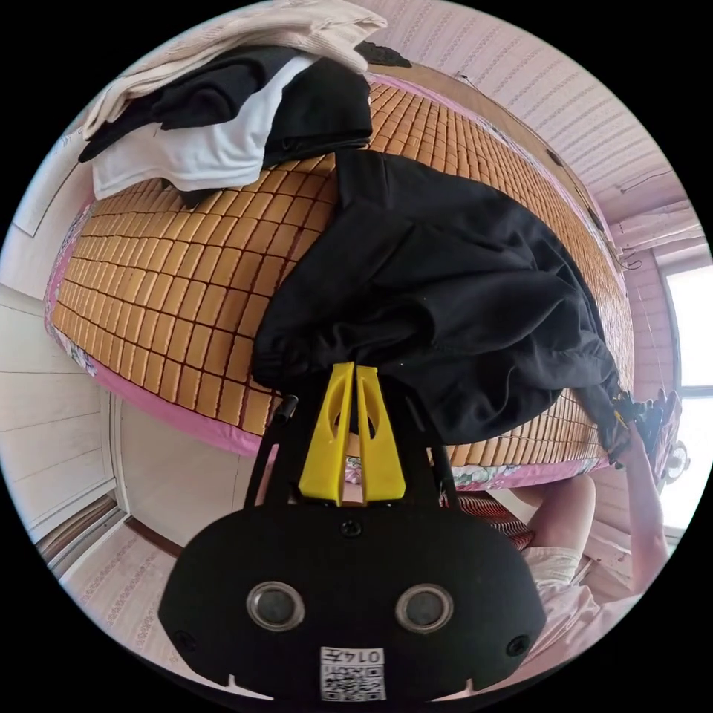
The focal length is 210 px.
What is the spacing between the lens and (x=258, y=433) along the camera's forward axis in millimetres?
171

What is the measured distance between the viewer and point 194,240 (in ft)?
0.524

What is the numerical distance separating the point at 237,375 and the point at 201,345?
4.7 centimetres

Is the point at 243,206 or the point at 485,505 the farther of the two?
the point at 485,505

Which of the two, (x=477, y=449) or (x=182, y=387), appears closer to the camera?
(x=182, y=387)

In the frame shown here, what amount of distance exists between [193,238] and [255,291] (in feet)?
0.362

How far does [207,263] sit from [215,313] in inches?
2.26

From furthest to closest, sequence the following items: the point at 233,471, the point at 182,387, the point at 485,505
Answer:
the point at 233,471
the point at 485,505
the point at 182,387

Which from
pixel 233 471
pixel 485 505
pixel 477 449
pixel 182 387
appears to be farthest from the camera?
pixel 233 471

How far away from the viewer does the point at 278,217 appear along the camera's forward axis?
17.8cm

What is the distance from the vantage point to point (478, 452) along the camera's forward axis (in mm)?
221

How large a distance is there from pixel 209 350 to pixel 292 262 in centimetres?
11.3

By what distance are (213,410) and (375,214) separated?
0.248 meters

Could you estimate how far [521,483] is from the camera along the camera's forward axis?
274 mm

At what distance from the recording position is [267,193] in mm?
176

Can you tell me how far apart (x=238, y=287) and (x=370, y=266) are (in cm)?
12.7

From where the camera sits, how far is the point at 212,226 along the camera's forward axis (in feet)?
0.537

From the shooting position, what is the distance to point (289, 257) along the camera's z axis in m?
0.179

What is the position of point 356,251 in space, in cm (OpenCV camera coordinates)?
(-0.2, -10.7, 18.1)

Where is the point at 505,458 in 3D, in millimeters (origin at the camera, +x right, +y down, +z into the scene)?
(206, 132, 232)

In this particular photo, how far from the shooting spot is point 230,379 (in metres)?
0.168

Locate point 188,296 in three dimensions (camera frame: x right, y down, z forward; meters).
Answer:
(-0.169, -0.067, 0.160)

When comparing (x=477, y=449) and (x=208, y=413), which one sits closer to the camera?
(x=208, y=413)
